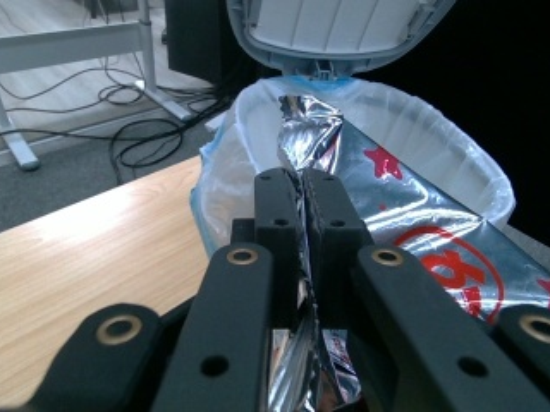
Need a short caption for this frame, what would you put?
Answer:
Gripper holding a shiny wrapper over a bin
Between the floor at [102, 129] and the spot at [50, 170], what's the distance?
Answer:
About 36.1 centimetres
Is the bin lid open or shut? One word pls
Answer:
Open
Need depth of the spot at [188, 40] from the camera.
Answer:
About 200.5 centimetres
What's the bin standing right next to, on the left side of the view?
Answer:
It's next to a light wooden tabletop.
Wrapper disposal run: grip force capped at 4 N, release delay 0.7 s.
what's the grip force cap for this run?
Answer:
The grip force is capped at 4 N.
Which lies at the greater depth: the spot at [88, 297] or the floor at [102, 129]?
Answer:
The floor at [102, 129]
